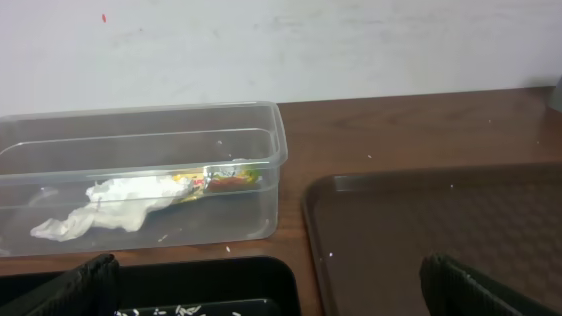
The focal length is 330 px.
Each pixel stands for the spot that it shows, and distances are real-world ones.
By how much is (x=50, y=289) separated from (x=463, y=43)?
2.315 feet

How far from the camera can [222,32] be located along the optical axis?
54.8cm

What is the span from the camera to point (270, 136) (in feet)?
1.150

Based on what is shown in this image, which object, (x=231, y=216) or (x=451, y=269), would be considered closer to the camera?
(x=451, y=269)

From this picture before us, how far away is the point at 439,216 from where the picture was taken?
34.9 centimetres

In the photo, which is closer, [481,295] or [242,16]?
[481,295]

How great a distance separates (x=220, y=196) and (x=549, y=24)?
2.283 ft

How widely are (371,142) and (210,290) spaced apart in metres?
0.325

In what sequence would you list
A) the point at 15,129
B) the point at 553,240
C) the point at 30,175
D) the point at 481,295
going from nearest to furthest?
the point at 481,295 → the point at 30,175 → the point at 553,240 → the point at 15,129

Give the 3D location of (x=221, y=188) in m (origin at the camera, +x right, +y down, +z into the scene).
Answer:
(-0.051, 0.026, 0.275)

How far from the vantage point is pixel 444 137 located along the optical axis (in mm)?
499

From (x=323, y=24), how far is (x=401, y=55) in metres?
0.161

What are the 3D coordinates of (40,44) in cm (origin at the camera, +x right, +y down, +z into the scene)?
(-40.2, -19.0, 52.3)

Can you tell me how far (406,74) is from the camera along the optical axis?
2.054 feet

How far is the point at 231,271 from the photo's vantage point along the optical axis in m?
0.256

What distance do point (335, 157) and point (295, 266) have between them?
19.7 centimetres

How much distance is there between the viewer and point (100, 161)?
1.288 feet

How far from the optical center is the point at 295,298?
0.754 ft

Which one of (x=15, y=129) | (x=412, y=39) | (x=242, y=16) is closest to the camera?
(x=15, y=129)

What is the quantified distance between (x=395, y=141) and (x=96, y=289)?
46.7 cm

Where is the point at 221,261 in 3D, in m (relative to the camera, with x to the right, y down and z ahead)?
(-0.047, 0.081, 0.253)

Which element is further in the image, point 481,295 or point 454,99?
point 454,99

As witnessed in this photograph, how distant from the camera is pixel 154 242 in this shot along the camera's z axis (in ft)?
1.022
